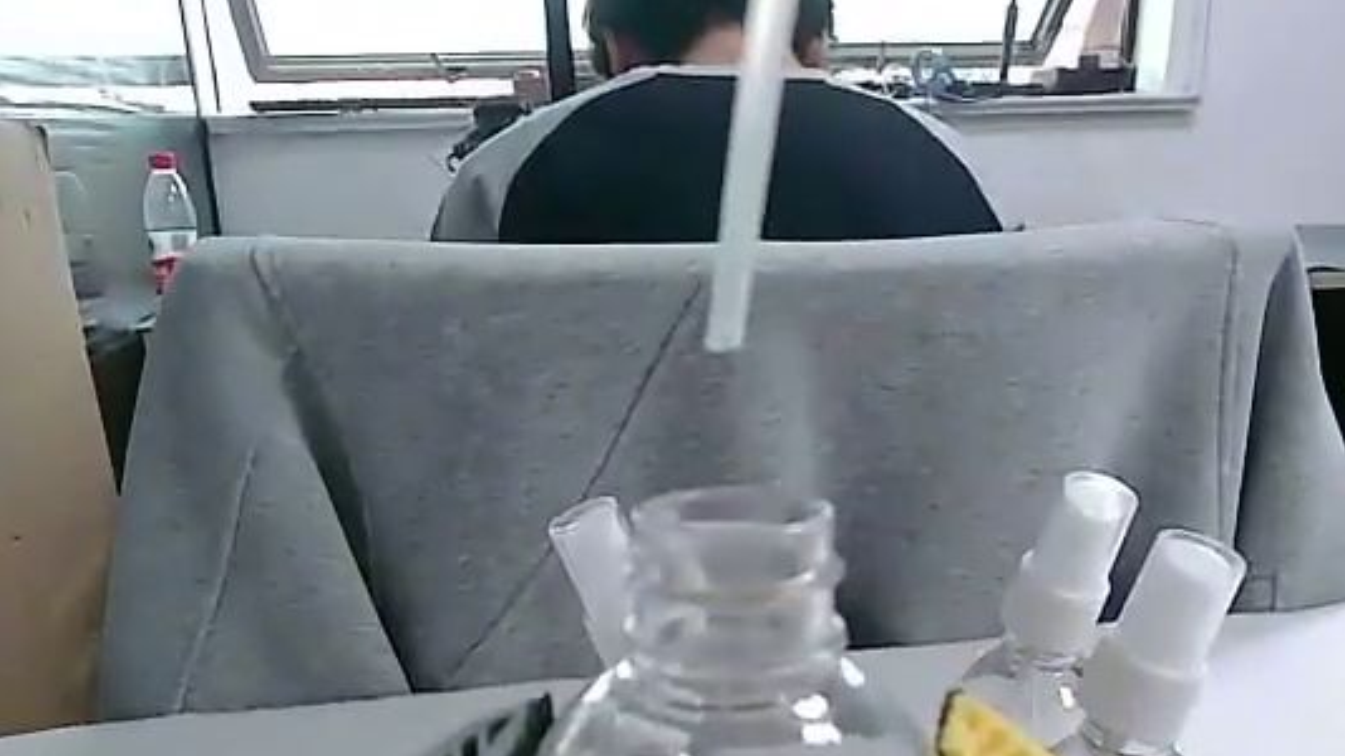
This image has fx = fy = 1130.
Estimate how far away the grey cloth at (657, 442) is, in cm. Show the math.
True size: about 48.5 cm
Edge pixels: (125, 482), (1324, 393)
Size in pixels = sqrt((1324 - 125)^2 + (482 - 393)^2) = 1202 px
Depth = focal length * true size / size in pixels = 1130 * 48.5 / 1202 = 45.6 cm
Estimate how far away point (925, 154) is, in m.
0.705
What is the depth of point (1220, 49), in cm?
205.8
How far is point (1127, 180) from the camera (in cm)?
212.9
